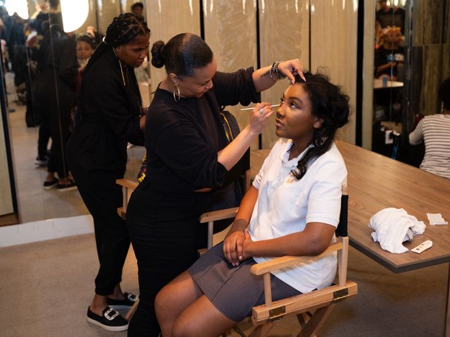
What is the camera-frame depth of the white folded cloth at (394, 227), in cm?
186.7
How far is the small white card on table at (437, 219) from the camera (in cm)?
202.1
